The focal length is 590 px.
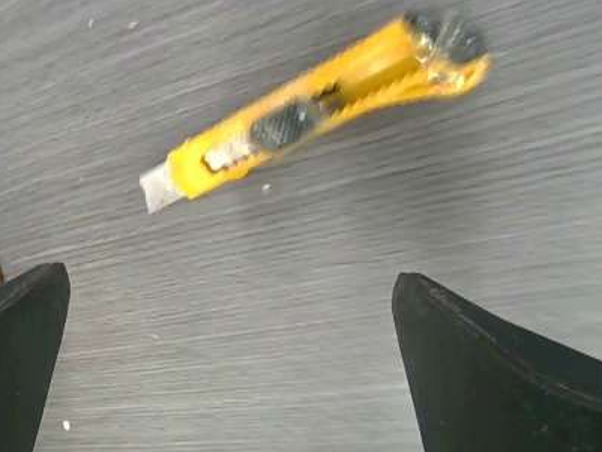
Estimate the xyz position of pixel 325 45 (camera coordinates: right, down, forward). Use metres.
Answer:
(0.009, -0.068, 0.223)

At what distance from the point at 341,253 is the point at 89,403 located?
0.516ft

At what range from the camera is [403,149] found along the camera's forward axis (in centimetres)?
22.2

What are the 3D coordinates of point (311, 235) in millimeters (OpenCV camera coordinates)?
(4, 4, 239)

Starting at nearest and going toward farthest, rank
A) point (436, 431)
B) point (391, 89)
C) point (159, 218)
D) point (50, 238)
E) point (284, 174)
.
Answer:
point (436, 431) → point (391, 89) → point (284, 174) → point (159, 218) → point (50, 238)

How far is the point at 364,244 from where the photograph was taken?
23.4 centimetres

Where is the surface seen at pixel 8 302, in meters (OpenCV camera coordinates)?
(-0.057, 0.015, 0.109)

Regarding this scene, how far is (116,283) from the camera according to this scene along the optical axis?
0.27 metres

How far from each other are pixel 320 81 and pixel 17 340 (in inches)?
5.51

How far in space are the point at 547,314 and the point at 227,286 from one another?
0.12 meters

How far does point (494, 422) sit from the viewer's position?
0.10 meters

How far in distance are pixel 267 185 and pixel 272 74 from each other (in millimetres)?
44

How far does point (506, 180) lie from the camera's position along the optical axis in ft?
0.70

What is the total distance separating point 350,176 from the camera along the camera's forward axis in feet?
0.76

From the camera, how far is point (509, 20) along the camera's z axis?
0.20 m

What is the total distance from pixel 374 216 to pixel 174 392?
0.13 m

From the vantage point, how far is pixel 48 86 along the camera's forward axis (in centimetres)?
26.2

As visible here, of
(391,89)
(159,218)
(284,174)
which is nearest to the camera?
(391,89)

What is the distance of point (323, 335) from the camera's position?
24.6cm

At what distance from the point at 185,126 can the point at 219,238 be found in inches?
1.96

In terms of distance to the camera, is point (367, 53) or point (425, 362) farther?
point (367, 53)

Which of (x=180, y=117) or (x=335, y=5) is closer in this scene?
(x=335, y=5)
